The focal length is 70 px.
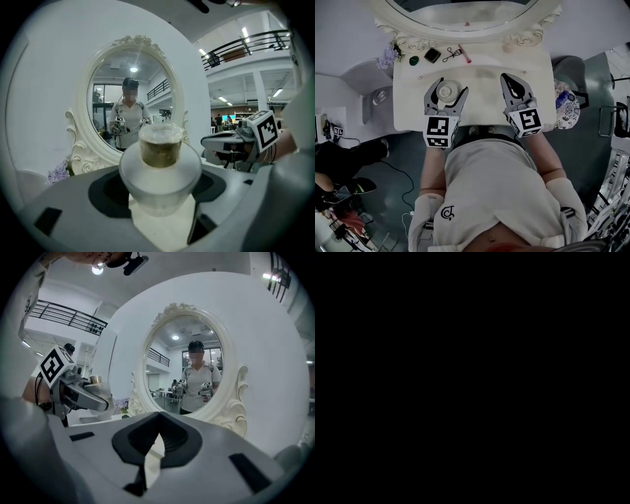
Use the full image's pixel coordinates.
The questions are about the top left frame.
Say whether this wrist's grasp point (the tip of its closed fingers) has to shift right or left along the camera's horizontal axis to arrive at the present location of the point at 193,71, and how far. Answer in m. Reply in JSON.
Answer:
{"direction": "right", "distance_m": 0.306}

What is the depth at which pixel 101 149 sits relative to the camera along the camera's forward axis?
0.24m

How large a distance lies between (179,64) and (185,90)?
0.20 meters

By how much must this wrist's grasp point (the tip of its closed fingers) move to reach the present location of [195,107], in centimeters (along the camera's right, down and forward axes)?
(28.7, -19.7, 43.4)

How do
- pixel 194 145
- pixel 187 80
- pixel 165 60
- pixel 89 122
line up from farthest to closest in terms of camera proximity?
pixel 194 145 > pixel 187 80 > pixel 165 60 > pixel 89 122

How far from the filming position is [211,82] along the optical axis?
6.637 ft

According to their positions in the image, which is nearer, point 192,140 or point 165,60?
point 165,60

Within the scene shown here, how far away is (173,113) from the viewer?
45.2 centimetres

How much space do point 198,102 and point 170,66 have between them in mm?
367

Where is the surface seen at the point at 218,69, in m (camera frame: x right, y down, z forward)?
(1.935, -1.816, 1.634)

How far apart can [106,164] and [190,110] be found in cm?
58.1

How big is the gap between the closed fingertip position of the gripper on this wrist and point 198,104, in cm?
62.9

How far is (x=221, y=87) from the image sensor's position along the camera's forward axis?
2436 mm

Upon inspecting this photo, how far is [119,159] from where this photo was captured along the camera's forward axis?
273mm

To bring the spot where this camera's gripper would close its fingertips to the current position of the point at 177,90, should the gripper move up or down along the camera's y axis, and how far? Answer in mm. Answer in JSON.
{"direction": "up", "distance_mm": 274}

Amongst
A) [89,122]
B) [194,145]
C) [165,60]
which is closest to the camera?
[89,122]

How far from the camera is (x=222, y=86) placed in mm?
2259

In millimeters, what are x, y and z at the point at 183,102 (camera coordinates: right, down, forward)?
(159, -151, 439)

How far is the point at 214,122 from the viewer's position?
5141 mm

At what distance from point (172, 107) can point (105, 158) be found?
1.448 ft

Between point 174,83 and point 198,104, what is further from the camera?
point 198,104

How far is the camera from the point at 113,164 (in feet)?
0.86

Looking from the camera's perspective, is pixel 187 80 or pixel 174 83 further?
pixel 187 80

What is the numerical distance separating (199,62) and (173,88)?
25.65 inches

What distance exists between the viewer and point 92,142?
0.728 ft

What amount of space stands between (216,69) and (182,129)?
9.335ft

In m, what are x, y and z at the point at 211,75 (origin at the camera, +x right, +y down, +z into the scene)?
(1.840, -1.746, 1.932)
